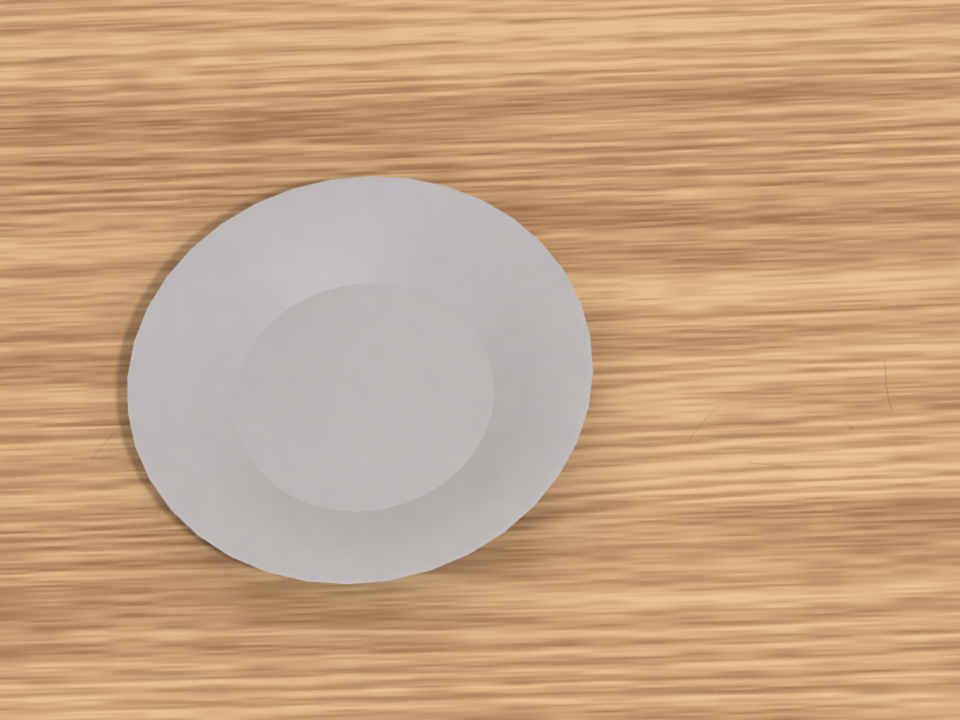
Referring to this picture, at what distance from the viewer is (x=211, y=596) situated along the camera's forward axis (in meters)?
1.345

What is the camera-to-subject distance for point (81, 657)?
4.388 feet

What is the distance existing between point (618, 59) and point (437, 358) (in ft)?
0.487

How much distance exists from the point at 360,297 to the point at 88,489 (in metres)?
0.124

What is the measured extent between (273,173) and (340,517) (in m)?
0.155

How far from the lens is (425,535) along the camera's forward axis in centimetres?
133.5

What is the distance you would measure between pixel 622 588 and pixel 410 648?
0.078 meters

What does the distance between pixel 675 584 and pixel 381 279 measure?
0.546 feet

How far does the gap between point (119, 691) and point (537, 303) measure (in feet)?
0.682

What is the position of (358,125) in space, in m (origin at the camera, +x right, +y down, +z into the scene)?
(-0.047, -0.090, 1.441)

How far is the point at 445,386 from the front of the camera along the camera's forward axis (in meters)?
1.376

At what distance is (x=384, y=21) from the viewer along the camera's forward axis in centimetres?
146.4

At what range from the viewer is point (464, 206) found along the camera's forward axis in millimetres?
1396

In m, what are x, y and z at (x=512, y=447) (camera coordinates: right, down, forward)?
(0.012, 0.031, 1.353)

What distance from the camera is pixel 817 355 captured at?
1.374 m

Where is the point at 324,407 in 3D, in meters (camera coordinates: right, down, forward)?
(-0.057, 0.017, 1.375)

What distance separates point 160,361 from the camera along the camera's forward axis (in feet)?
4.515

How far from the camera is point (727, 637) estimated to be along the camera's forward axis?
51.99 inches
